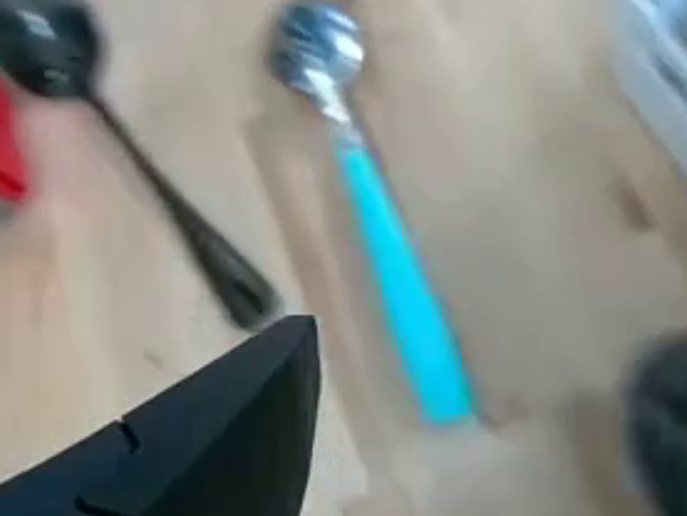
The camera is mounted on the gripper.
The surface at (276, 199): how much farther than the surface at (584, 480)?
Options: 0.059 metres | 0.027 metres
=> 0.059 metres
The surface at (130, 333): how much farther than the surface at (497, 432)?
Options: 0.027 metres | 0.046 metres
=> 0.046 metres
The surface at (487, 514): how much farther than the surface at (157, 492)?
Options: 0.209 metres | 0.113 metres
=> 0.209 metres
Give the depth of the surface at (331, 447) relative to the camera.
Options: 0.148 metres | 0.294 metres
=> 0.294 metres
